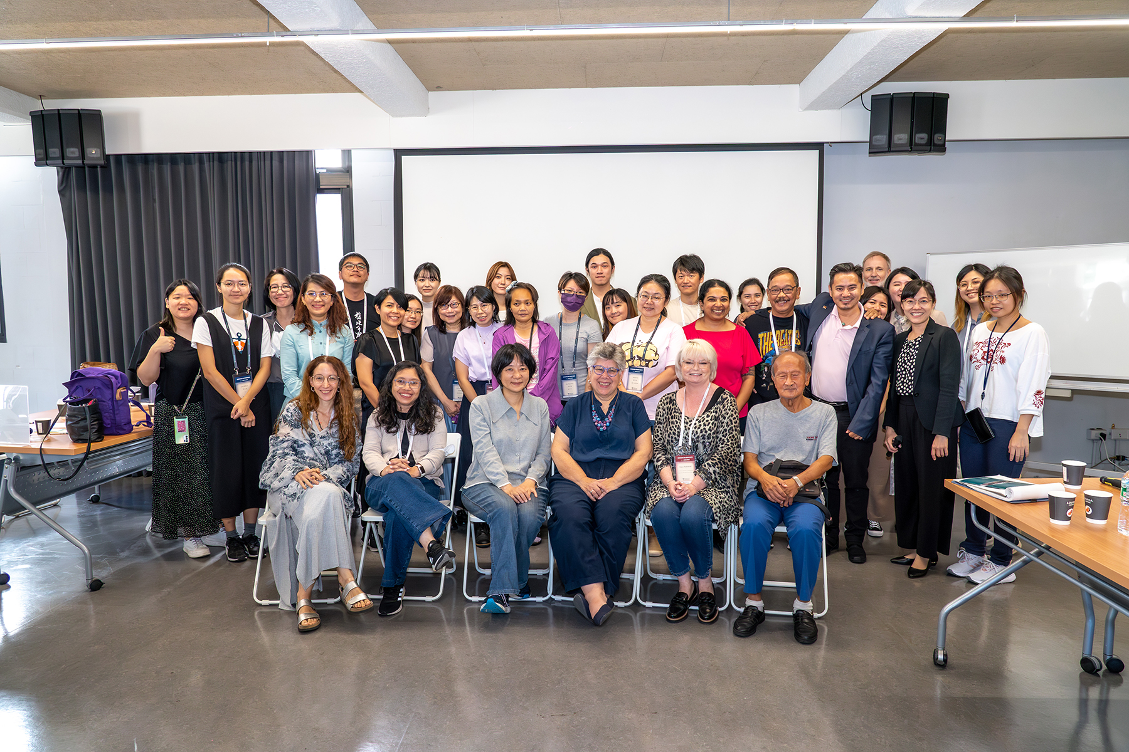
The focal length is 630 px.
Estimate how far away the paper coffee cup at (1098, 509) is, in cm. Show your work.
Opposite edges: (1098, 490), (1098, 524)
Actual span ~ 11.0 cm
Span in the image = 524 - 490 = 34 px
Depth = focal length * actual span / span in the image = 630 * 11.0 / 34 = 203.8 cm
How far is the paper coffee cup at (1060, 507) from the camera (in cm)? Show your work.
Opposite edges: (1062, 491), (1062, 525)
Actual span ~ 10.8 cm
Span in the image = 525 - 491 = 34 px
Depth = focal length * actual span / span in the image = 630 * 10.8 / 34 = 200.1 cm
